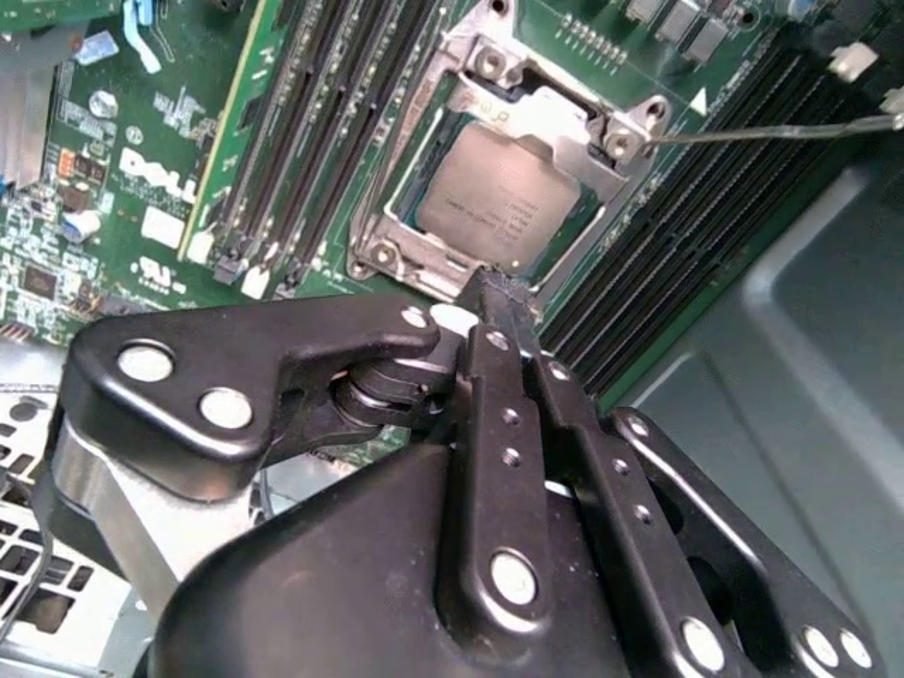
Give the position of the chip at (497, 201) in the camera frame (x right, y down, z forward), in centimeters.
(1.5, -4.3, 17.8)

